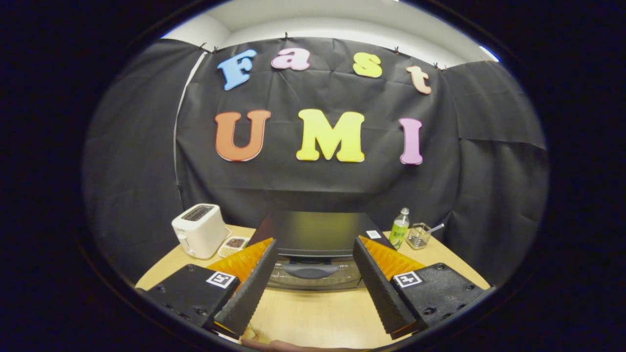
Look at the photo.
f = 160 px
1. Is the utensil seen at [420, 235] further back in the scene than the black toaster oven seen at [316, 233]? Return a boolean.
True
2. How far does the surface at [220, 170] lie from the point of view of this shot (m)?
About 0.705 m
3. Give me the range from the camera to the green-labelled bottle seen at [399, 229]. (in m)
About 0.479 m
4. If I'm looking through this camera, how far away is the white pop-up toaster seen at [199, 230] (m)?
About 0.353 m
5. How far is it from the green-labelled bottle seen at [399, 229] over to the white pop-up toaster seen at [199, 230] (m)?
About 0.665 m
